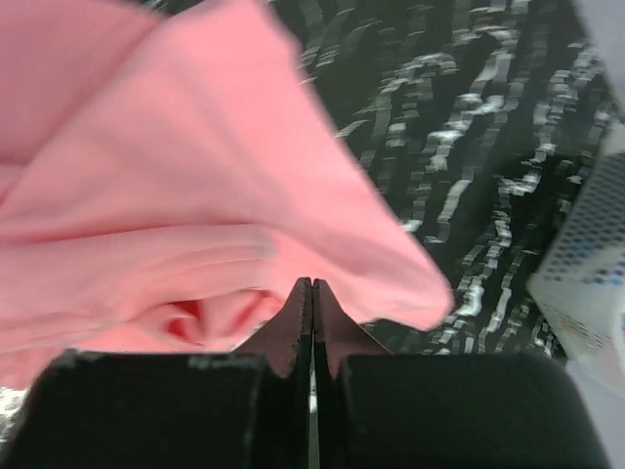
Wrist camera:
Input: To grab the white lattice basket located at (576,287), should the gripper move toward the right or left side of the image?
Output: right
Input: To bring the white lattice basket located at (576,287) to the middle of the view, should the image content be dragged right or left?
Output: left
